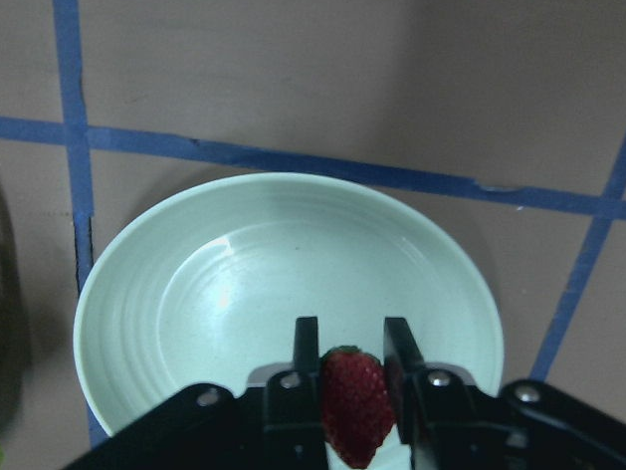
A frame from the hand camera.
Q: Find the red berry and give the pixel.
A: (355, 409)
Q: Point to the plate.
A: (223, 285)
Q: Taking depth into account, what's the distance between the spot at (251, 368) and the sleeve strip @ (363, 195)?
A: not found
